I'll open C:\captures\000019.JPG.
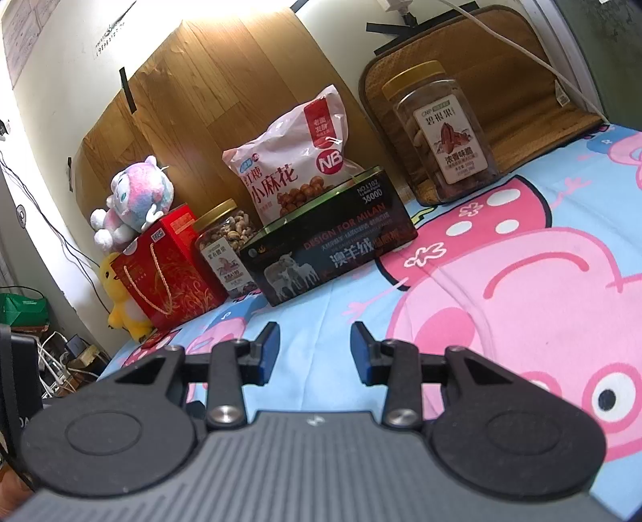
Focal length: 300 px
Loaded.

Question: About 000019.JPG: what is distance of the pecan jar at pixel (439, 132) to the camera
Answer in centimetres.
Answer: approx. 30.3 cm

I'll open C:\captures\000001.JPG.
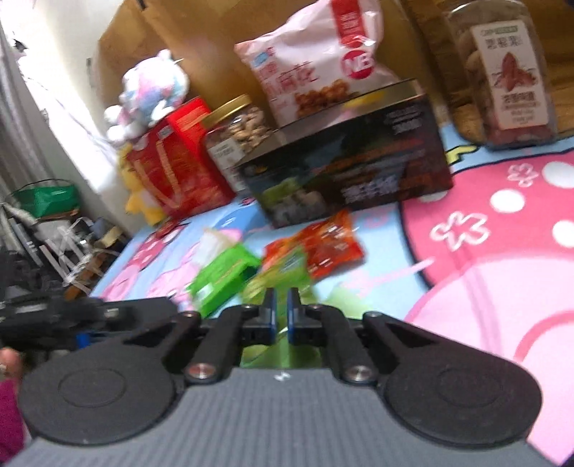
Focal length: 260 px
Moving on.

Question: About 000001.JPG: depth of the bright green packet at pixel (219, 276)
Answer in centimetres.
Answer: approx. 24.1 cm

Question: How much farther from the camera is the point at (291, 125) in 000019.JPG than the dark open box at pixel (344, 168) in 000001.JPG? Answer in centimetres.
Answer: 23.5 cm

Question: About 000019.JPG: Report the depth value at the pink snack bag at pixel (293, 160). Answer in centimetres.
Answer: approx. 45.3 cm

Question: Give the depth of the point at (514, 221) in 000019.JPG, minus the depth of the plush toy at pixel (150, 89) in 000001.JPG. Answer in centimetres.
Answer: -17.3 cm

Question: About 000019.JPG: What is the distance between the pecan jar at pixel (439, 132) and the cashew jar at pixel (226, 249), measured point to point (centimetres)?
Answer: approx. 35.8 cm

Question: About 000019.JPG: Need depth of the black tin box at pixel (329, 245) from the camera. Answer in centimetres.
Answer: approx. 32.9 cm

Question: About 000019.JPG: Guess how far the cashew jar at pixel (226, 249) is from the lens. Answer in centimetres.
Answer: approx. 47.3 cm

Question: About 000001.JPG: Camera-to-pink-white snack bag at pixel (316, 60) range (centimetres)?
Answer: approx. 29.5 cm

